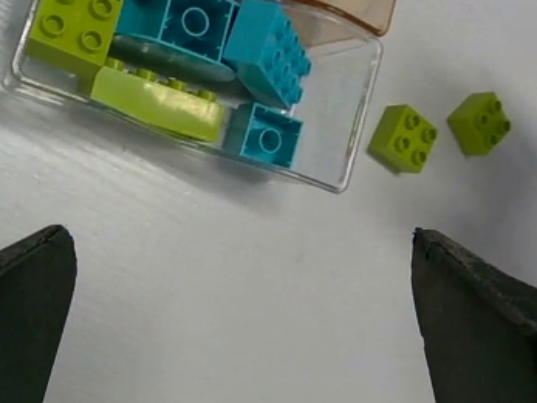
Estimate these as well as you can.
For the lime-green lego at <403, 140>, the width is 0.035 meters.
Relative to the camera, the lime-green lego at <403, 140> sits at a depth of 0.372 meters.
